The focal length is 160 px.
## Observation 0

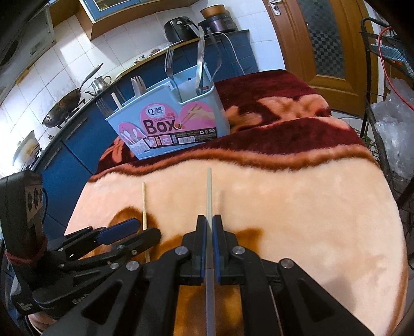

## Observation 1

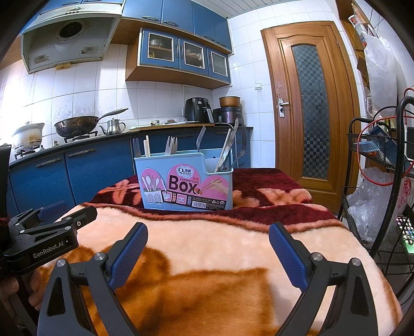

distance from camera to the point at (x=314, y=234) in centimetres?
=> 17.8cm.
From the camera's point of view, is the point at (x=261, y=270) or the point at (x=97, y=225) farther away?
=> The point at (x=97, y=225).
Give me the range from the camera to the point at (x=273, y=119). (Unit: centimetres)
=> 140.1cm.
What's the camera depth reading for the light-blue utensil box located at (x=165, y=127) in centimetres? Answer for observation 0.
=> 22.4cm.
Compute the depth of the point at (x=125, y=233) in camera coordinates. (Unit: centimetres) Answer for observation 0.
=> 16.5cm.
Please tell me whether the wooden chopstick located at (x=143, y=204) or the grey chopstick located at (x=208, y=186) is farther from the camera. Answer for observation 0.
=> The wooden chopstick.
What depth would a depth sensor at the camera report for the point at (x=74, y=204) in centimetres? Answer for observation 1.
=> 58.8cm.
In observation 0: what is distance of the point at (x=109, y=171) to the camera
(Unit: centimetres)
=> 31.9cm.
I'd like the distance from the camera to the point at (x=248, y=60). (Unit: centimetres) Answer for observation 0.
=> 110.2cm.
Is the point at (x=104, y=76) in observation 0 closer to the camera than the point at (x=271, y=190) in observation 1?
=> No.
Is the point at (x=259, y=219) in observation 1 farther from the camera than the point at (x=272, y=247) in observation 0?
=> Yes.
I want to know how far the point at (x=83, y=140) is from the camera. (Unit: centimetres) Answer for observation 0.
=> 58.5cm.
